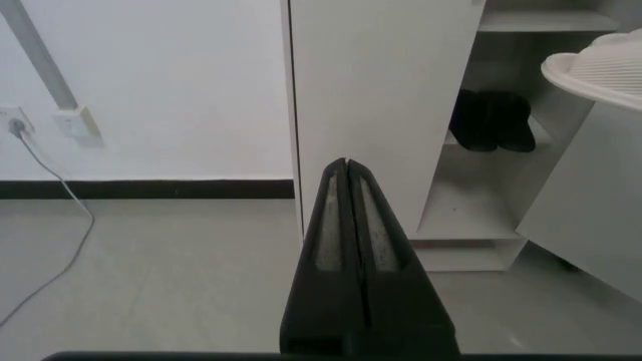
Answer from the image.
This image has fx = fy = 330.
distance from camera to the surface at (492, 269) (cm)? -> About 76.6 cm
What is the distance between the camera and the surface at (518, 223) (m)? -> About 0.679 m
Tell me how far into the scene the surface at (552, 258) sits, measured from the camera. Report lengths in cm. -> About 80.3 cm
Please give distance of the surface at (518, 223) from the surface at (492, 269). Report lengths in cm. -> About 14.6 cm
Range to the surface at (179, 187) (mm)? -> About 899 mm
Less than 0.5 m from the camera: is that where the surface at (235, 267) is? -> No
